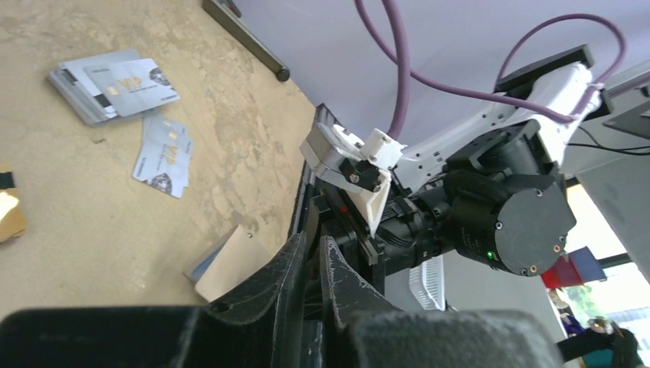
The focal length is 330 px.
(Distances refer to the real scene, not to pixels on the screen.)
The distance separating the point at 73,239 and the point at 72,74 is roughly 15 cm.
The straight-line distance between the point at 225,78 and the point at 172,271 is 32 cm.
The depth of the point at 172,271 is 32 cm.
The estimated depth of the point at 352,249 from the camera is 23 cm.
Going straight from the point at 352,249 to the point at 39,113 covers 29 cm.
